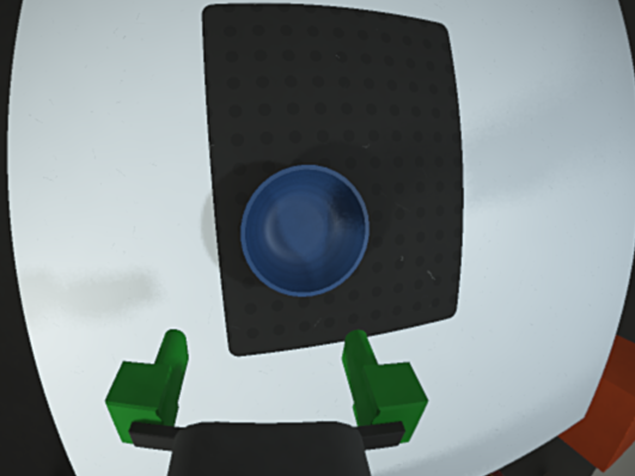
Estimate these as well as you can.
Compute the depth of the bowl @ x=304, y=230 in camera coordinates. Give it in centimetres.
26.2 cm

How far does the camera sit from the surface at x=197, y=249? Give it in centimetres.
24.5 cm

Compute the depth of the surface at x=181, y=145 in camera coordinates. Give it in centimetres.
22.9 cm

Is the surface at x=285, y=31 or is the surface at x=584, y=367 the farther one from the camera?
The surface at x=584, y=367

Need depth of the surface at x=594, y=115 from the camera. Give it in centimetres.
36.6 cm

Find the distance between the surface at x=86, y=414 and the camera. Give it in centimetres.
23.9 cm

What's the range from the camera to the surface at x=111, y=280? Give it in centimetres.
22.9 cm

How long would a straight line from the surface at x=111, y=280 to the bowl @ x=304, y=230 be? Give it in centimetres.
15.5 cm

